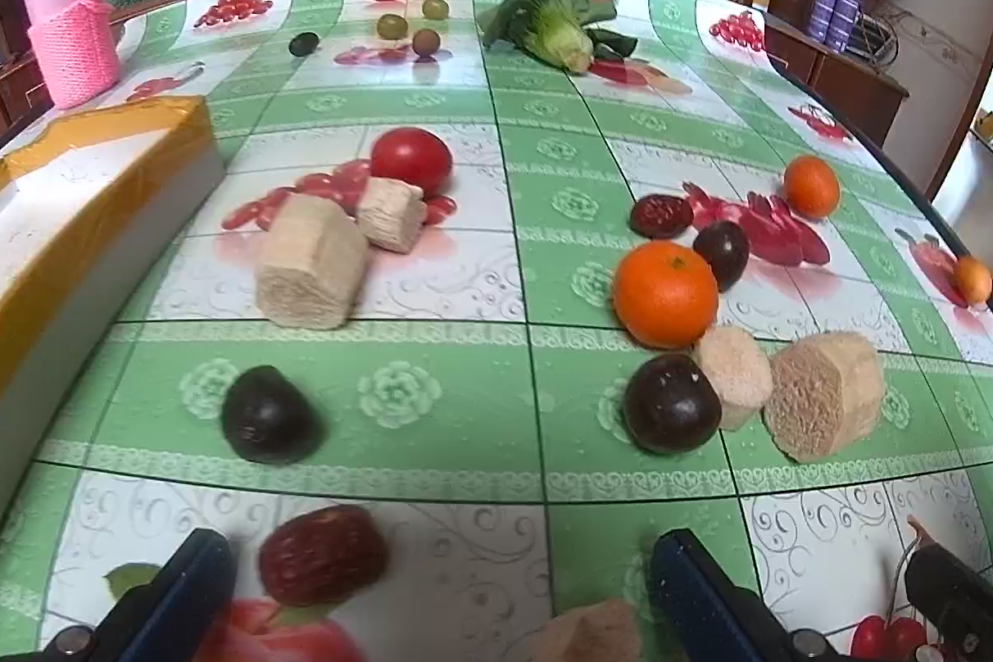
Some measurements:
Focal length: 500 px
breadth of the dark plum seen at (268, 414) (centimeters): 3
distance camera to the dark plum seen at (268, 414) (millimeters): 117
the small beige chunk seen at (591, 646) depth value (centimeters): 10
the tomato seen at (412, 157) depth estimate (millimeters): 177
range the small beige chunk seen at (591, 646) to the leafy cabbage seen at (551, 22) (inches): 14
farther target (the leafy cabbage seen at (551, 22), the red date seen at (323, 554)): leafy cabbage
